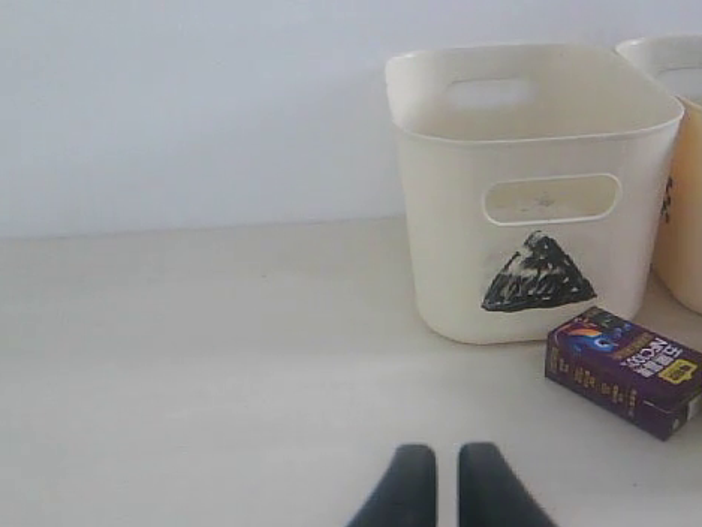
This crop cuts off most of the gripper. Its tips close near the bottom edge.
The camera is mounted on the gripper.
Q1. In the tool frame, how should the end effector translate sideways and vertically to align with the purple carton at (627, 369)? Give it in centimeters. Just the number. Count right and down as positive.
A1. (9.6, 9.1)

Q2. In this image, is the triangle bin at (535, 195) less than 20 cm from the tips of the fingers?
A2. no

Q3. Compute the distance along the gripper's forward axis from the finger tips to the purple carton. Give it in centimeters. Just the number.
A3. 26.7

